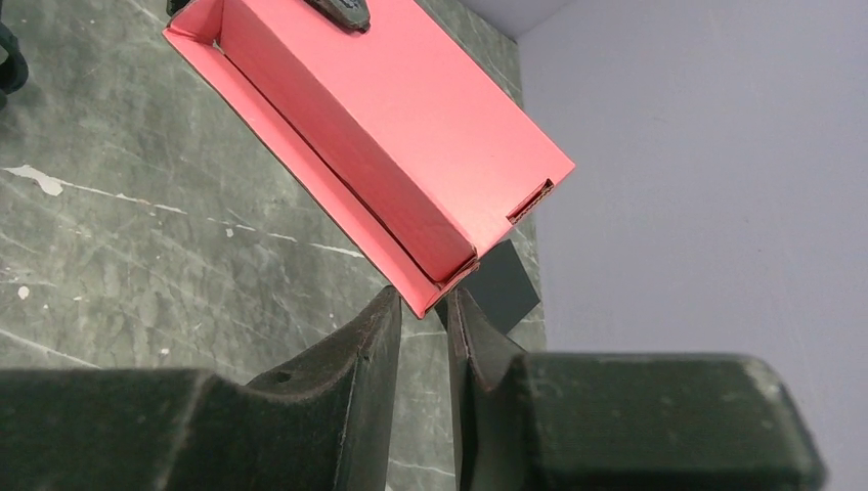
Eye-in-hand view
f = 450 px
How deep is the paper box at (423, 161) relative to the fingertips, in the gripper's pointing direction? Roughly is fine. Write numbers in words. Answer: Three centimetres.
